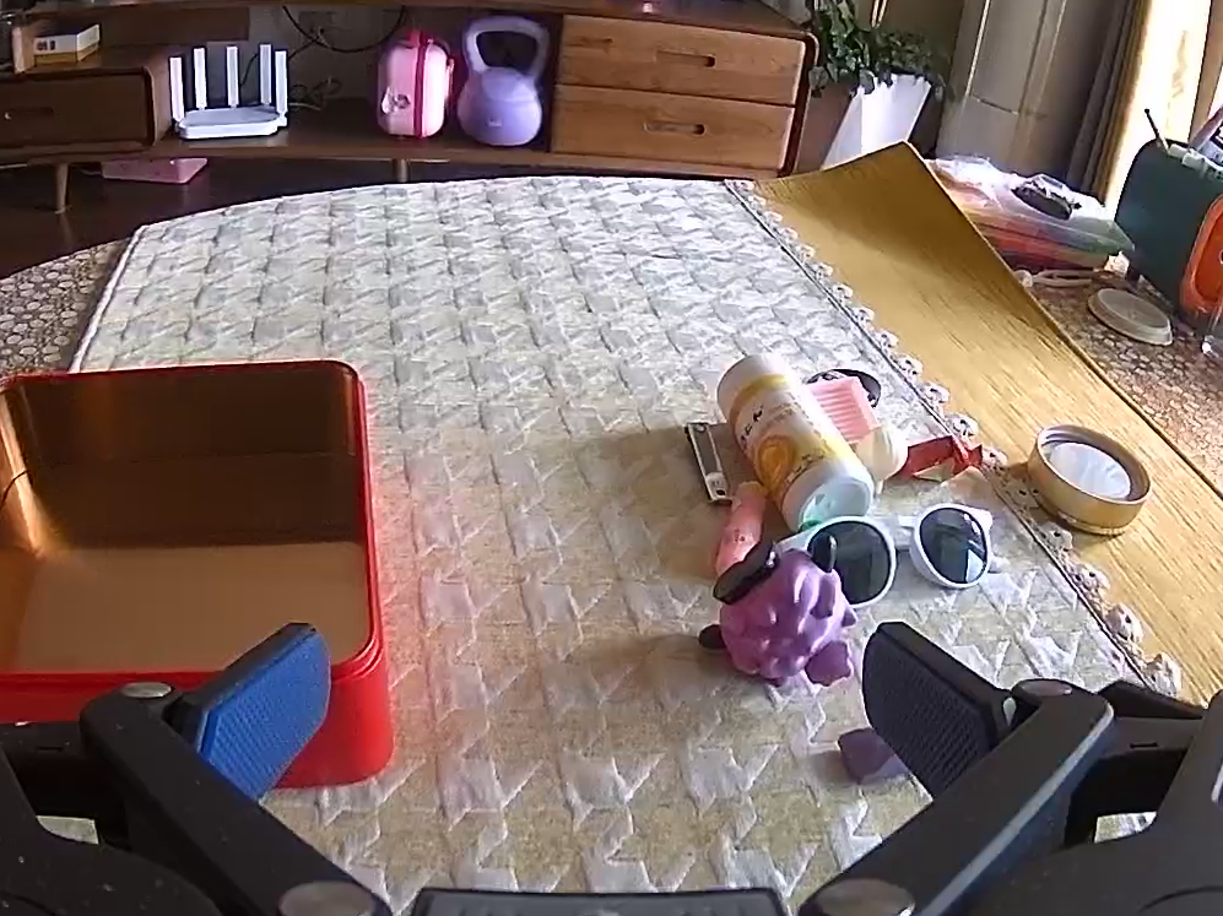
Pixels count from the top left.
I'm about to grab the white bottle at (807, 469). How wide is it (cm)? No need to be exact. A grasp on the white bottle at (807, 469) requires a jaw opening of about 4 centimetres.
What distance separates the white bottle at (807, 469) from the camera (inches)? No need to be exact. The distance between the lens and the white bottle at (807, 469) is 16 inches.
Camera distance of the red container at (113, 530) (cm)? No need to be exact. The red container at (113, 530) appears at a camera distance of 38 centimetres.
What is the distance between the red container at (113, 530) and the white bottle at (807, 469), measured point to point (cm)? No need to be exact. distance from the red container at (113, 530) to the white bottle at (807, 469) is roughly 32 centimetres
